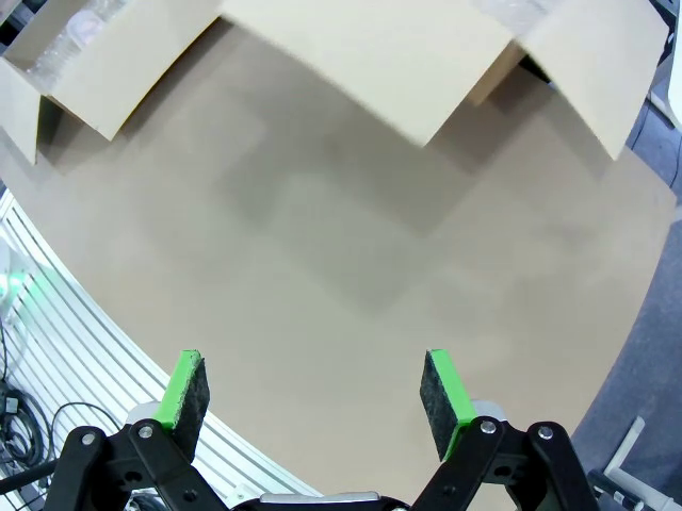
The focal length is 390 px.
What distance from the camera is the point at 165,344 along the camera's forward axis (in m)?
0.431

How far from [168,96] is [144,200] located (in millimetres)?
158

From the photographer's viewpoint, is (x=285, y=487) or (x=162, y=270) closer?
(x=162, y=270)

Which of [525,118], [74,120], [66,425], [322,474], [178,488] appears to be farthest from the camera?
[66,425]

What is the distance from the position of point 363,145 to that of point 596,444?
1370 mm

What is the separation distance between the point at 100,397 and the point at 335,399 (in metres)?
0.464

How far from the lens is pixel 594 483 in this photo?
1.021 metres

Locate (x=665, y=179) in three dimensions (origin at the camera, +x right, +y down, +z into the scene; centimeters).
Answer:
(140.5, -36.7, 121.4)

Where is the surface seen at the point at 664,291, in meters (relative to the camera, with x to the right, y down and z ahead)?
(1.274, 0.107, 1.133)

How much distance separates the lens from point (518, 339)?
1.309 ft

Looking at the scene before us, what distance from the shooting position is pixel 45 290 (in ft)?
1.968

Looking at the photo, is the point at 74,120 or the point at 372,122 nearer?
the point at 372,122

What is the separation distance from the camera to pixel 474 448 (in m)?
0.085

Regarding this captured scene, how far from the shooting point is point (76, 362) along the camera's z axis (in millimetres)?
580

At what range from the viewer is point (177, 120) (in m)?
0.461

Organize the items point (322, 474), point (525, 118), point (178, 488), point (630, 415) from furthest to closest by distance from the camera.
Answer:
point (630, 415) > point (525, 118) > point (322, 474) > point (178, 488)

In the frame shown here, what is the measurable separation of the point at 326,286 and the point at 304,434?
0.171 metres

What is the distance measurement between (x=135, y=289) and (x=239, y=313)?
149 millimetres

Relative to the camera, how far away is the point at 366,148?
44.3 centimetres

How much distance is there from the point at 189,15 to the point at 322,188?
289 mm

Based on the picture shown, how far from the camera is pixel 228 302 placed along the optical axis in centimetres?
43.0

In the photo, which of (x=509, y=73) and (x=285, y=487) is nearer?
(x=509, y=73)

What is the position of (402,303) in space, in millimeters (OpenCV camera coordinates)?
(66, 44, 415)
